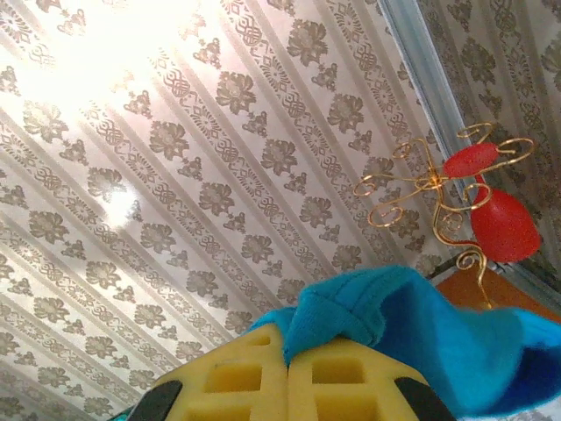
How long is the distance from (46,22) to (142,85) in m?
0.150

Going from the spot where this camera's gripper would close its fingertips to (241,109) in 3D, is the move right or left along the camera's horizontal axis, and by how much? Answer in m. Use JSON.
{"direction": "left", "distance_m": 0.072}

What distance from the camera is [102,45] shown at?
1.681ft

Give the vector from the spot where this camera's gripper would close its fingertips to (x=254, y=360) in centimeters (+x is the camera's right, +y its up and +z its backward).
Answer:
(-0.7, 0.4, 2.3)

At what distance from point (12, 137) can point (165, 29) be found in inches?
12.05

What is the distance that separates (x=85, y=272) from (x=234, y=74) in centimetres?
47.8

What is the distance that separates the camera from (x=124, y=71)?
1.745ft

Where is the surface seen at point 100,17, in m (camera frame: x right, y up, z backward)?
(-0.269, 0.284, -0.497)

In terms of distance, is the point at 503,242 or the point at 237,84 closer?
the point at 503,242

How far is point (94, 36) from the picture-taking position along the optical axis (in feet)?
1.663

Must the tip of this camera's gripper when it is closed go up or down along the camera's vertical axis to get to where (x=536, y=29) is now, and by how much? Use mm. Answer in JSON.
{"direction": "up", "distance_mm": 221}

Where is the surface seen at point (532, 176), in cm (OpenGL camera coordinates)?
(36.9, 5.0, -50.1)

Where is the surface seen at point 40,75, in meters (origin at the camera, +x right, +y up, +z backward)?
(-0.372, 0.206, -0.519)

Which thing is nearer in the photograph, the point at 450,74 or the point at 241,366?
the point at 241,366

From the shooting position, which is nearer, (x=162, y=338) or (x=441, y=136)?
(x=441, y=136)

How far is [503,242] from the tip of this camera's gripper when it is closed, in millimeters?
512

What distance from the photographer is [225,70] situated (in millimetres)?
549

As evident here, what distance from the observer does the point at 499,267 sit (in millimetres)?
676

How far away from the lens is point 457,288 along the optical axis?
0.693m

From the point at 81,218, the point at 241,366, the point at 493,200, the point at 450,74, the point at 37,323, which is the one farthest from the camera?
the point at 37,323

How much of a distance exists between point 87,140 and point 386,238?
1.949 ft

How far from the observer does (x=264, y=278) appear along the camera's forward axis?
729mm

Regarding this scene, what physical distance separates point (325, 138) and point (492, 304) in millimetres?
432

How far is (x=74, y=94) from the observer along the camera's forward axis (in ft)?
1.759

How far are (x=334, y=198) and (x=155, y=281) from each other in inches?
15.73

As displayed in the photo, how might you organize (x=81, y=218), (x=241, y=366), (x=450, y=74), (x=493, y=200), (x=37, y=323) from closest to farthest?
1. (x=241, y=366)
2. (x=493, y=200)
3. (x=450, y=74)
4. (x=81, y=218)
5. (x=37, y=323)

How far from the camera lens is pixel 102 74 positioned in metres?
0.530
